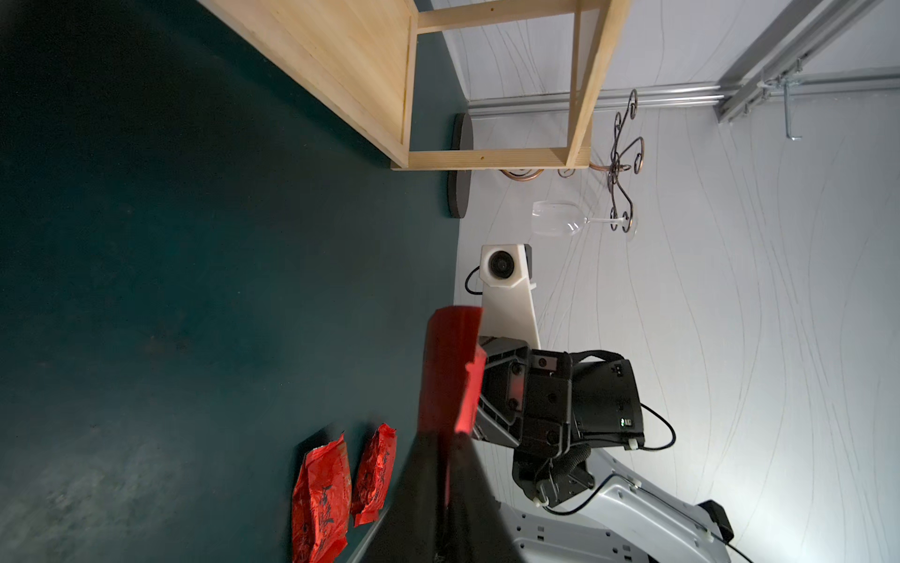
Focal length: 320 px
<question>to reach the red sachet near x=376, y=485 do the jaws go right? Write 1 for yes and 0 for no.</question>
<answer>0</answer>
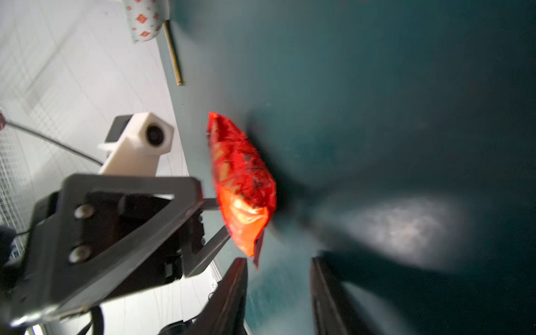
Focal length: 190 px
<question>to reach the red bag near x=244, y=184 do the jaws go right? Write 1 for yes and 0 for no.</question>
<answer>0</answer>
